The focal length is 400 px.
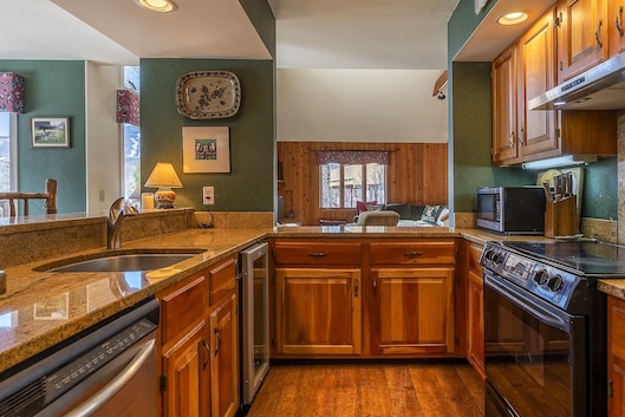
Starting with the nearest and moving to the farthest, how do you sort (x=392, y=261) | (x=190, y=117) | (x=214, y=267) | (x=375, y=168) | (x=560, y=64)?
(x=214, y=267)
(x=560, y=64)
(x=392, y=261)
(x=190, y=117)
(x=375, y=168)

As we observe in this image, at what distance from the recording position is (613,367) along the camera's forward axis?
1.05m

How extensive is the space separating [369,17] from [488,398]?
255 cm

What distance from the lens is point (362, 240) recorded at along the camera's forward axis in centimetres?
248

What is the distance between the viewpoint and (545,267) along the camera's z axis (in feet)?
4.34

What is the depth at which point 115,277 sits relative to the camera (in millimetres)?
1164

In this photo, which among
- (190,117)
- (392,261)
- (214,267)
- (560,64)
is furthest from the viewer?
(190,117)

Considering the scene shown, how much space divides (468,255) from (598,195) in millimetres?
752

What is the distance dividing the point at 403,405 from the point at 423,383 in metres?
0.30

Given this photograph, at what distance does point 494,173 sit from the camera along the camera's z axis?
285 cm

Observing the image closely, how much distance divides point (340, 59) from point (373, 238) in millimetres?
2141

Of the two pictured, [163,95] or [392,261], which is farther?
[163,95]

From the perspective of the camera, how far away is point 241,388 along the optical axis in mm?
1997

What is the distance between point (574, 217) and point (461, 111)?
1084 millimetres

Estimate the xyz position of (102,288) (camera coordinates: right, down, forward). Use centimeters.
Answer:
(-51, 20, 101)

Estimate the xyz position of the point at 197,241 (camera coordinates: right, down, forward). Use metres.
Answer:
(-0.57, 0.17, 2.04)

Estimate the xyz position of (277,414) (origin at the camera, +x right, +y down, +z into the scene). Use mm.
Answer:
(-175, 1026, 2013)

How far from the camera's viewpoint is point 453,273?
2457 millimetres

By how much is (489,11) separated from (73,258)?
2.27 meters

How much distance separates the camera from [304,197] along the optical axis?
866 cm

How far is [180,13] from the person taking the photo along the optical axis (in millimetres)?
2246

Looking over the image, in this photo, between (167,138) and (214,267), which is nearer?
(214,267)

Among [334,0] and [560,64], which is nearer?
[560,64]
